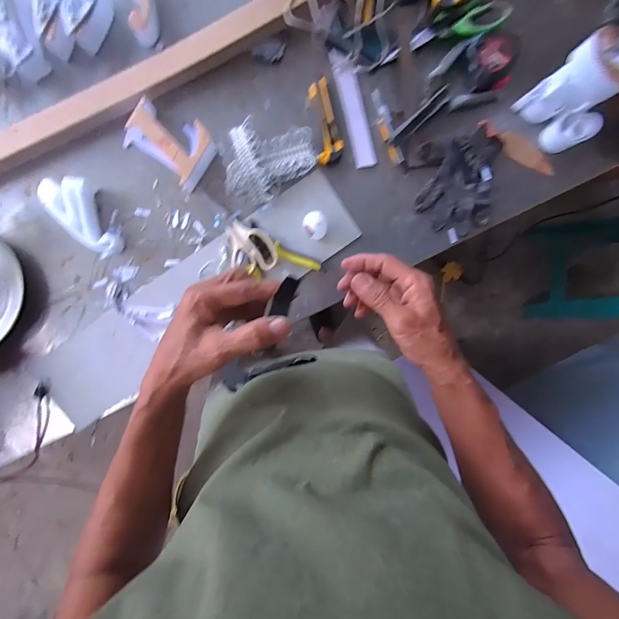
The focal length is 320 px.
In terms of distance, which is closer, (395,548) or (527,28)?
(395,548)

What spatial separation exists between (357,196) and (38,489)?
172.3cm

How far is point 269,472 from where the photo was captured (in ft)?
0.939

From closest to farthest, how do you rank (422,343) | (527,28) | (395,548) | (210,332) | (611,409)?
(395,548) → (210,332) → (422,343) → (527,28) → (611,409)

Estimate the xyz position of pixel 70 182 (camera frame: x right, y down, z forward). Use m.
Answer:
(-0.377, -0.200, 0.509)

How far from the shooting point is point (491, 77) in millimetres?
553

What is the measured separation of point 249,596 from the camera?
0.183m

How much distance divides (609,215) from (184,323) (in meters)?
1.624

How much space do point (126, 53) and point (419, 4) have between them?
501 mm

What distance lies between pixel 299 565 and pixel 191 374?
0.160m

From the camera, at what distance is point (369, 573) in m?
0.190

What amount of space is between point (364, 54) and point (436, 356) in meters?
0.531

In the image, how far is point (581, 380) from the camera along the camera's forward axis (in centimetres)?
137.1

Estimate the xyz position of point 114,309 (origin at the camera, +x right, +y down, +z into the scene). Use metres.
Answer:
(-0.334, 0.000, 0.554)

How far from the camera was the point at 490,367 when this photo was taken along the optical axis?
1.415 meters

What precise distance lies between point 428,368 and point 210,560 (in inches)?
9.60

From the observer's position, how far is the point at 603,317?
122.6 centimetres

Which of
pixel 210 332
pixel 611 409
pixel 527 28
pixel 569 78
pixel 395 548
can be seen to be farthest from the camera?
pixel 611 409

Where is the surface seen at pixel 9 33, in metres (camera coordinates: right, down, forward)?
(-0.453, -0.418, 0.489)

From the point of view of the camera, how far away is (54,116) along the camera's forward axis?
0.520 m

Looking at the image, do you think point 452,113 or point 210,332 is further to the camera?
point 452,113

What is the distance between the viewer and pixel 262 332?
273 millimetres
